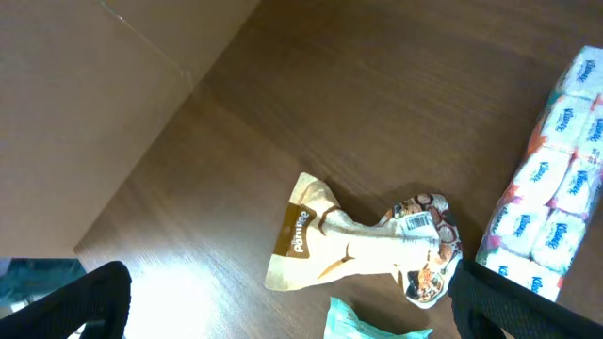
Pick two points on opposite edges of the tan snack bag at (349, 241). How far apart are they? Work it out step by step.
True size ≈ 20.6 cm
Edge pixels: (281, 230), (458, 259)
Apparent size = sqrt((458 - 281)^2 + (259 - 230)^2) = 179 px
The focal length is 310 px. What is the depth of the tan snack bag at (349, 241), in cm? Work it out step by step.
Depth = focal length * true size / apparent size = 310 * 20.6 / 179 = 35.7 cm
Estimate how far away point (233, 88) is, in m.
0.54
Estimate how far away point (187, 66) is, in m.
0.55
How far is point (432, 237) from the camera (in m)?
0.32
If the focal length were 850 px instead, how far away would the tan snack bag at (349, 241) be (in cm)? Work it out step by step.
Depth = focal length * true size / apparent size = 850 * 20.6 / 179 = 97.8 cm
